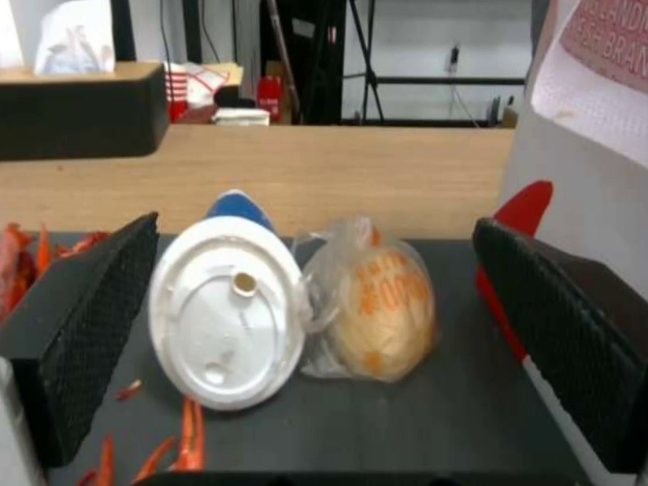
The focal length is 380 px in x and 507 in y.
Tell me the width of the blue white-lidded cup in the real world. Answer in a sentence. The blue white-lidded cup has a width of 0.087 m.
